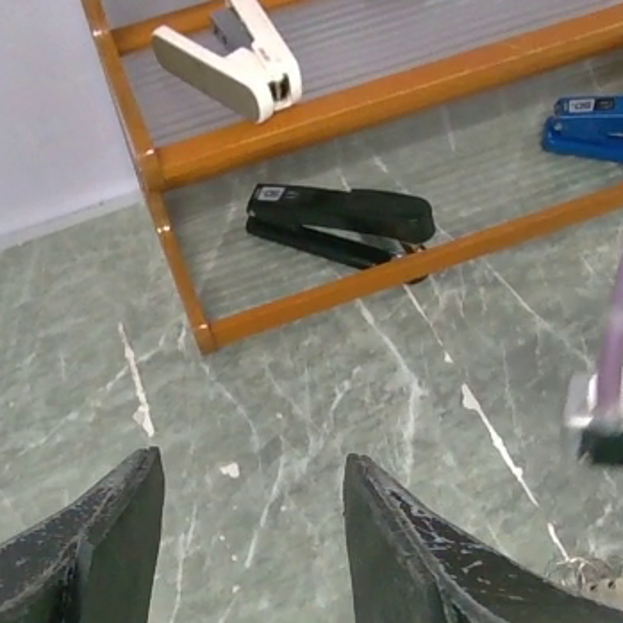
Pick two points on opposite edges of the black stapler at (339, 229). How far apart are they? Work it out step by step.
Real size: about 5.7 cm
Edges: (338, 262), (342, 192)
Apparent size = sqrt((342 - 338)^2 + (262 - 192)^2) = 70 px
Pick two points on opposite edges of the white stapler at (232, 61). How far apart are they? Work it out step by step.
Real size: about 6.2 cm
Edges: (192, 85), (279, 35)
Apparent size = sqrt((279 - 192)^2 + (85 - 35)^2) = 100 px
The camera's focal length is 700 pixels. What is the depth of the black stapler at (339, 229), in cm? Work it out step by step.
Distance from the camera = focal length * real size / apparent size = 700 * 5.7 / 70 = 57.0 cm
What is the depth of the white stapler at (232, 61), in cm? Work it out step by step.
Distance from the camera = focal length * real size / apparent size = 700 * 6.2 / 100 = 43.4 cm
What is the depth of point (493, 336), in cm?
52.7
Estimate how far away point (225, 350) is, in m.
0.542
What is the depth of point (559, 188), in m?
0.589
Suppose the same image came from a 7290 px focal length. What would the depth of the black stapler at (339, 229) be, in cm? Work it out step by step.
Distance from the camera = focal length * real size / apparent size = 7290 * 5.7 / 70 = 593.6 cm
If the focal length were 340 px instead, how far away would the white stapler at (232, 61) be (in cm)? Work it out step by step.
Distance from the camera = focal length * real size / apparent size = 340 * 6.2 / 100 = 21.1 cm
